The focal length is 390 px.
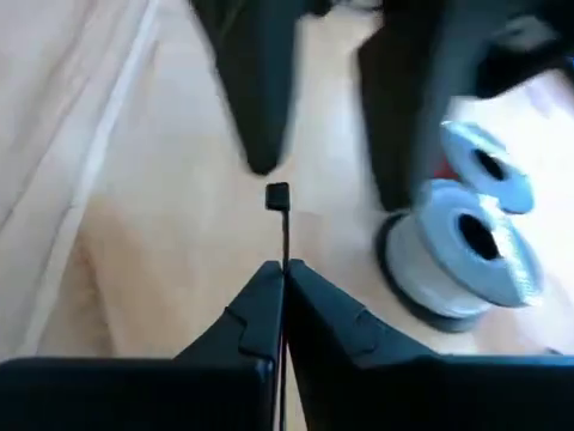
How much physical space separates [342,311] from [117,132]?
13.7 cm

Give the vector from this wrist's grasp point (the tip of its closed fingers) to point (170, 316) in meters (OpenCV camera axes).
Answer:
(-0.042, 0.017, 0.023)

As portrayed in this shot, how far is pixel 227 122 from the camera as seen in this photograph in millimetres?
204

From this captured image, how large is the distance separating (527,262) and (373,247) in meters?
0.07

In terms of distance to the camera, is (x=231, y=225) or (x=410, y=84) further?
(x=231, y=225)

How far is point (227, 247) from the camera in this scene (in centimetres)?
16.0

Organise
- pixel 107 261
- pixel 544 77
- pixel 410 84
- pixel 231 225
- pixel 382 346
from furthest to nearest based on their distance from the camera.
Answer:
pixel 544 77 > pixel 231 225 > pixel 107 261 > pixel 410 84 > pixel 382 346

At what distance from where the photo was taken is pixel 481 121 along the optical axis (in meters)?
0.34

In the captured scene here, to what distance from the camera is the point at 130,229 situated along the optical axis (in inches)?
5.69

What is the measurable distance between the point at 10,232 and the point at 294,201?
12.0cm

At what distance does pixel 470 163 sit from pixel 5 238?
217mm

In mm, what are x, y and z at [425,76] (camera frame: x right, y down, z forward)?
(32, -32, 92)

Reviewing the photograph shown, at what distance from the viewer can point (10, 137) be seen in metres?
0.14

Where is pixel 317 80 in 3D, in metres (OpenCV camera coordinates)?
(0.020, -0.090, 0.262)

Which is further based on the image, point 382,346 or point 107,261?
point 107,261

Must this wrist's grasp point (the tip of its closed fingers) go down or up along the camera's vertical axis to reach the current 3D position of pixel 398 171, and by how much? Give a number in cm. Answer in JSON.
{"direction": "up", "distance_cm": 2.9}

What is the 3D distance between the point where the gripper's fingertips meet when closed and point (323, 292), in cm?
2.7

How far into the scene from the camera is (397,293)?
0.608 feet

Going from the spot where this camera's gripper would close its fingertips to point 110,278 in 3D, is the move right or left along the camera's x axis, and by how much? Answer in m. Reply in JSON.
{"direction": "left", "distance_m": 0.062}

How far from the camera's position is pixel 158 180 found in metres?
0.16

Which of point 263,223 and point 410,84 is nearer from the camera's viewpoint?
point 410,84

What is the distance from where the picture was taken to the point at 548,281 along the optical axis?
24.2 centimetres

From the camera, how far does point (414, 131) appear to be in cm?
9.4

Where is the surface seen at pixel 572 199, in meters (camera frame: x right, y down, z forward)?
(0.225, -0.013, 0.325)

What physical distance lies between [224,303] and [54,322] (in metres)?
0.06

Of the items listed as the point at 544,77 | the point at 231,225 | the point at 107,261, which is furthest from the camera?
the point at 544,77

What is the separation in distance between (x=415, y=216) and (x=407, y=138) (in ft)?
0.31
